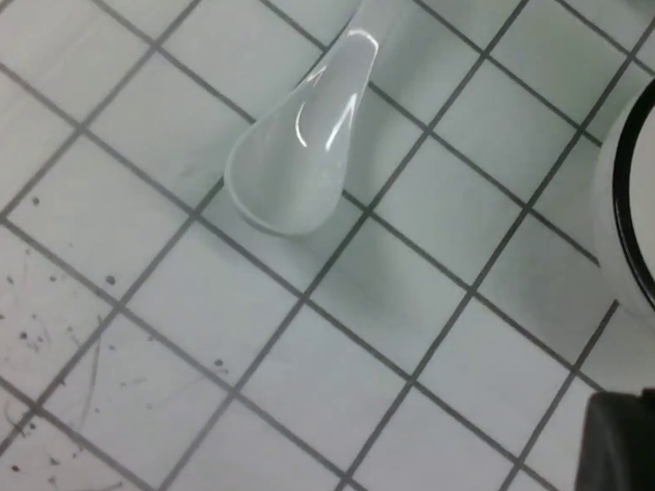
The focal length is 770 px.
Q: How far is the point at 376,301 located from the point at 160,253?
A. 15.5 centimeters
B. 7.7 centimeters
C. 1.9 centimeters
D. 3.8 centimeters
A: B
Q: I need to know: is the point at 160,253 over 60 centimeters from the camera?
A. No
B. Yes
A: A
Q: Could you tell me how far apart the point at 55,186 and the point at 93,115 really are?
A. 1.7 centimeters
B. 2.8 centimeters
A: B
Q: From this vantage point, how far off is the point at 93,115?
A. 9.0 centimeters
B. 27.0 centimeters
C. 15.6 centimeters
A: B
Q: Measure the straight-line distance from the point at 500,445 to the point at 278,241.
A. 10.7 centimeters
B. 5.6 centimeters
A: A
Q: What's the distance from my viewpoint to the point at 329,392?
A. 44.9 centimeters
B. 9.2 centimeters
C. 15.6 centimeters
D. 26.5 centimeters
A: D
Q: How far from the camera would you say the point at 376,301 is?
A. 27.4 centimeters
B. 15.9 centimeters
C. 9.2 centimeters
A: A
